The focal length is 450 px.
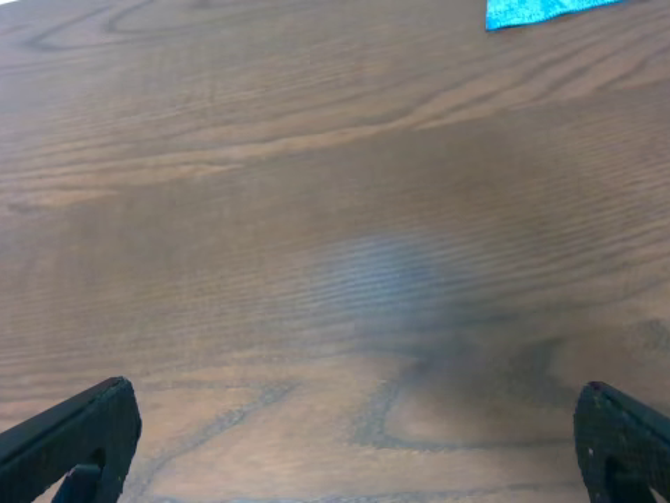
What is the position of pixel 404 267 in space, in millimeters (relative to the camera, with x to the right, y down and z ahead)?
(45, 11, 295)

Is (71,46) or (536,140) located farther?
(71,46)

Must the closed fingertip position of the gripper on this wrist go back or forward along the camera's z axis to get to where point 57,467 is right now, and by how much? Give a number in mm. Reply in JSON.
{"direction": "back", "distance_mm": 22}

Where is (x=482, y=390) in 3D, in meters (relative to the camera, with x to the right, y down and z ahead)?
(0.082, 0.078, 0.250)

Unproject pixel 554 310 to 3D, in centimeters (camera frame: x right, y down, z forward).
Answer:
(13.1, 3.5, 26.4)

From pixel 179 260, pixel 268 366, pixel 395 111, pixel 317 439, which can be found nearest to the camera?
pixel 317 439

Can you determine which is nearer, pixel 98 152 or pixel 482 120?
pixel 482 120

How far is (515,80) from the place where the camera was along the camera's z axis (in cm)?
35.7

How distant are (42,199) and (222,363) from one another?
233 millimetres

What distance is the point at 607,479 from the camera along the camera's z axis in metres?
0.081

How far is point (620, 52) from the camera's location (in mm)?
352

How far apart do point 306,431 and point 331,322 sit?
0.216 ft

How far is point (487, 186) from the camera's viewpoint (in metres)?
0.314

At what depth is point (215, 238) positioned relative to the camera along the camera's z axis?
0.335m

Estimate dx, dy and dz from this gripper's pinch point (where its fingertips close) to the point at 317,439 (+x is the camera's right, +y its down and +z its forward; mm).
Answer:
(-13, 71, 159)

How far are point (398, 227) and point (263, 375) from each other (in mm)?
131

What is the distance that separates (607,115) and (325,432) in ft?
0.976

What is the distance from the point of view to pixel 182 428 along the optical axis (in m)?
0.271

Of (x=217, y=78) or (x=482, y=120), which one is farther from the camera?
(x=217, y=78)

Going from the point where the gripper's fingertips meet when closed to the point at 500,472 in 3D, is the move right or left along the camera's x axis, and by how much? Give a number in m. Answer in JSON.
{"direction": "right", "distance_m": 0.082}

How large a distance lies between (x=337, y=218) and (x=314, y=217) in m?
0.016

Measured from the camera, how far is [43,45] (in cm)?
50.6

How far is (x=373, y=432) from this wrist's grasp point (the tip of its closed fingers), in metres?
0.169

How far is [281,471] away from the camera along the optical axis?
24.9 centimetres

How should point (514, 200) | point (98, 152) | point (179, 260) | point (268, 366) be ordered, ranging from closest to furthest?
point (268, 366), point (514, 200), point (179, 260), point (98, 152)

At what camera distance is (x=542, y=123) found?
13.08 inches

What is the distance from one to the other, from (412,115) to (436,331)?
17.9 centimetres
